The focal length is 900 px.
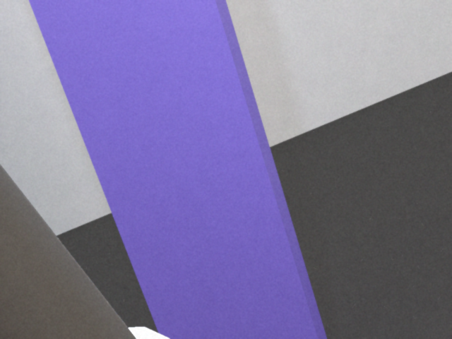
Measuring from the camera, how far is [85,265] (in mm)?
2370

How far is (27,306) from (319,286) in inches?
66.49

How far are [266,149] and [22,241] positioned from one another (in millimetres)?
1032

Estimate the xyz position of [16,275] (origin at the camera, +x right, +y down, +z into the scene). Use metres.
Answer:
(-0.071, 0.036, 0.305)

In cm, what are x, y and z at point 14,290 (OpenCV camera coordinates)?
(-7.2, 4.1, 30.6)

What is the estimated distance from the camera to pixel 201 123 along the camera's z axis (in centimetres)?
130.4

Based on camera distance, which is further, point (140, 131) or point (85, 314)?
point (140, 131)

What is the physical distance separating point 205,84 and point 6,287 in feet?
3.23

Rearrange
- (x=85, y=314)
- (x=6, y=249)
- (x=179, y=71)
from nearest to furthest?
(x=6, y=249) < (x=85, y=314) < (x=179, y=71)

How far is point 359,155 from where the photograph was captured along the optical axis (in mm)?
2485

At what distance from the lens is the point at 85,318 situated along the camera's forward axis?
32.3 centimetres

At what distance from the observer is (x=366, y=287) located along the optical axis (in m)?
1.91

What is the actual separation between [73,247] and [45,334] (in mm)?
2211

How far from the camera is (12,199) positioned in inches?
12.13

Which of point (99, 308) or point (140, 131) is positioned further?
point (140, 131)

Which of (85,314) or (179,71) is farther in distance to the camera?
(179,71)

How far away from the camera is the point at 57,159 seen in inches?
99.35

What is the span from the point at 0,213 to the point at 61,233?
2334mm

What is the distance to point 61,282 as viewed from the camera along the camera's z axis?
317mm

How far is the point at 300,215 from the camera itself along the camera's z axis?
7.475ft

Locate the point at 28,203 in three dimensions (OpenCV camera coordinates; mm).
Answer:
(-70, 12, 319)

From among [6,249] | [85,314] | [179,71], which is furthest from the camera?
[179,71]
